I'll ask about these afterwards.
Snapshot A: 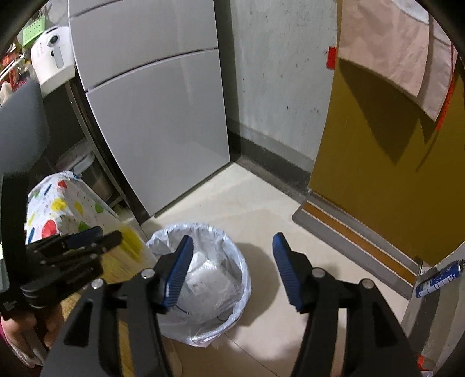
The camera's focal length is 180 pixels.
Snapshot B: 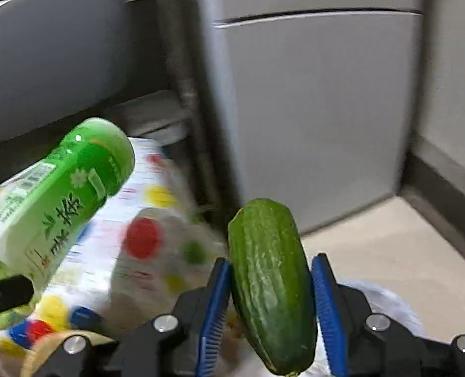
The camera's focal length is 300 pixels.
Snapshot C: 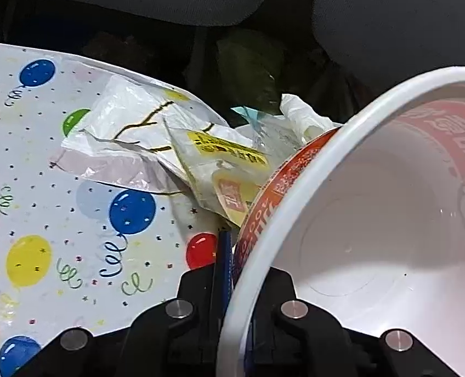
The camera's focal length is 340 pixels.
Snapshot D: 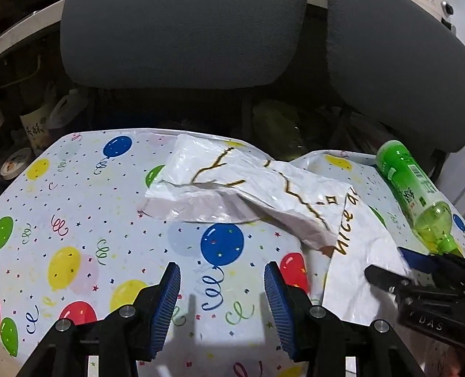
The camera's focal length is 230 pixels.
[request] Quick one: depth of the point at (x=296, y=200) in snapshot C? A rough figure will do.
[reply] 77 mm.
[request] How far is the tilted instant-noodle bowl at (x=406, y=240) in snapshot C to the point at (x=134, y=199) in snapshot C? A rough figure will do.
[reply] 208 mm.
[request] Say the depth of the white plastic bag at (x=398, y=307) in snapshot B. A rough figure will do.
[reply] 370 mm.
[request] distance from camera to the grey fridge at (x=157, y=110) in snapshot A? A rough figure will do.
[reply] 512 mm.
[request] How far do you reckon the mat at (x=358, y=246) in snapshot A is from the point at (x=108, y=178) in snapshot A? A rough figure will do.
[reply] 1124 mm.
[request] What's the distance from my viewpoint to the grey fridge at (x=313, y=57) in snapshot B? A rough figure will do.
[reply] 552 mm.
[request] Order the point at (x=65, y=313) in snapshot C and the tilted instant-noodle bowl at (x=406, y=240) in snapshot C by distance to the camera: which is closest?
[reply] The tilted instant-noodle bowl at (x=406, y=240) in snapshot C.
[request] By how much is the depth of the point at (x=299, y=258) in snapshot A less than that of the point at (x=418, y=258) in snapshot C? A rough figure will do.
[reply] 64 mm.
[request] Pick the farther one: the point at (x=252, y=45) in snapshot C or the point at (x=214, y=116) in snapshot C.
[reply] The point at (x=252, y=45) in snapshot C.
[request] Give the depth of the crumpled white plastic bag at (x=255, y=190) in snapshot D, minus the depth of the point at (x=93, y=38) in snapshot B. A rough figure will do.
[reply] -241 mm.
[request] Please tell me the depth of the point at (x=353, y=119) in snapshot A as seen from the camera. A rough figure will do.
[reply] 385 mm.
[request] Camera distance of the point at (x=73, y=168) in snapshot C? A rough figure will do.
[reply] 277 mm.
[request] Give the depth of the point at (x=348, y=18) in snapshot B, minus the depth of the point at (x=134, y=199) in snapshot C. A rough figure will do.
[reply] 245 mm.
